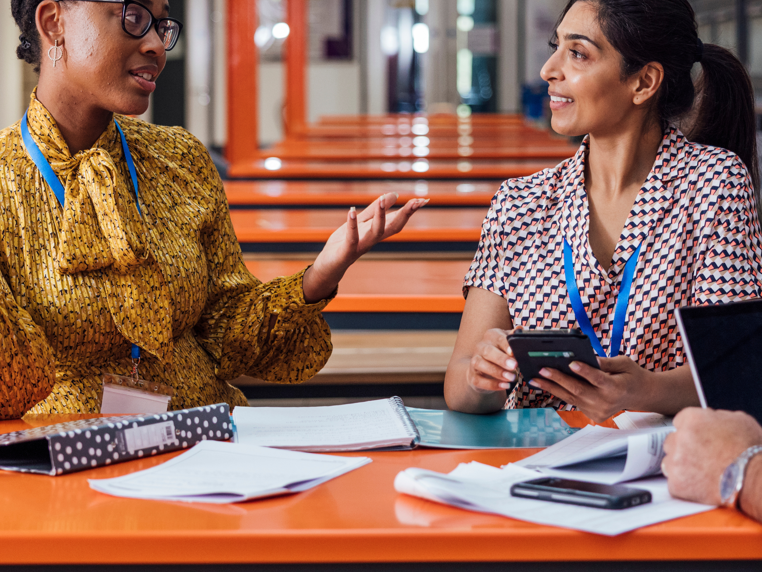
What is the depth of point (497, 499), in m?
1.084
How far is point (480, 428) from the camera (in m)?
1.449
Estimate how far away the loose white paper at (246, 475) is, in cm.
116.4
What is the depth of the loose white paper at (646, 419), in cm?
148.2
